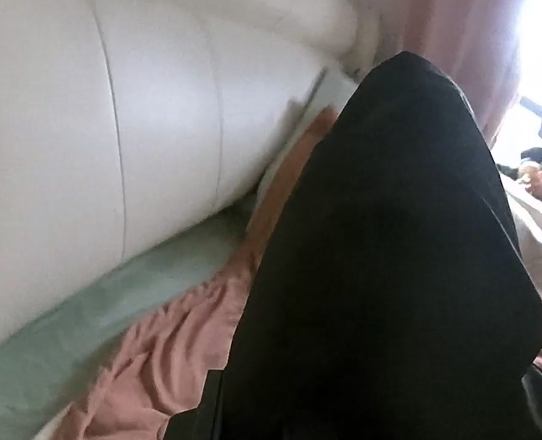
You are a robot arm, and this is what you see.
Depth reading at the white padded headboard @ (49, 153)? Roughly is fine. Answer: The white padded headboard @ (49, 153) sits 30 centimetres from the camera.
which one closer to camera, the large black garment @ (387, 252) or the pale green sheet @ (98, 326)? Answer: Of the two, the large black garment @ (387, 252) and the pale green sheet @ (98, 326), the one nearest the camera is the large black garment.
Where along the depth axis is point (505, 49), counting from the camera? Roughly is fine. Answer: From where the picture was taken, point (505, 49) is about 124 centimetres away.
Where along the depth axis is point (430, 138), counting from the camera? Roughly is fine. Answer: Relative to the camera, point (430, 138) sits at a depth of 10 centimetres.
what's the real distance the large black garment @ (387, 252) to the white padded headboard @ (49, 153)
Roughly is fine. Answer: A straight line from the large black garment @ (387, 252) to the white padded headboard @ (49, 153) would be 32 centimetres long.
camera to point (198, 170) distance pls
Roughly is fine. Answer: The z-distance from the camera to point (198, 170) is 56 centimetres.
